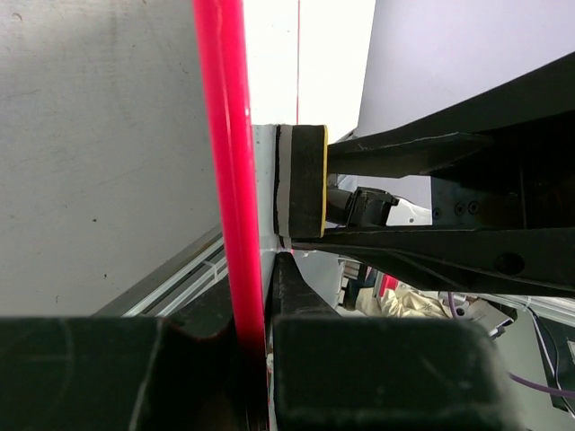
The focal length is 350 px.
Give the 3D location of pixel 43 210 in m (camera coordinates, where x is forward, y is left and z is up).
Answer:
(0.200, 0.136, 0.005)

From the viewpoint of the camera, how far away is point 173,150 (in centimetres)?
28.2

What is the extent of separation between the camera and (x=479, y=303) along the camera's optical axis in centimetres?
91.5

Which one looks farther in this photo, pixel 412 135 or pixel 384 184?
pixel 384 184

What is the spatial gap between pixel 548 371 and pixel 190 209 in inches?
32.85

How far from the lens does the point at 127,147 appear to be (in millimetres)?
240

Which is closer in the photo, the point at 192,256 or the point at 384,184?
the point at 192,256

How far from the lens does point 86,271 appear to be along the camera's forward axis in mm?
237

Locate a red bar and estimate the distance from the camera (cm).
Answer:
[231,180], 5.7 cm

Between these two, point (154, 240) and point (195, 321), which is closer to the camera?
point (195, 321)

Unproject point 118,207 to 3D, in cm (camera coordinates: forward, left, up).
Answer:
(24.7, 11.4, 0.8)

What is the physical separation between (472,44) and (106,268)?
2.451 ft

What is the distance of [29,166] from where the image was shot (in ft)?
0.612

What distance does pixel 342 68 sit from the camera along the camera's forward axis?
587mm

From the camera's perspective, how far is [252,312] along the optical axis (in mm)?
73

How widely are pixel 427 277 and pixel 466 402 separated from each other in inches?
5.60

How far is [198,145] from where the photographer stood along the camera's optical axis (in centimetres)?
30.8

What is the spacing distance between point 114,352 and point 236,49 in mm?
40
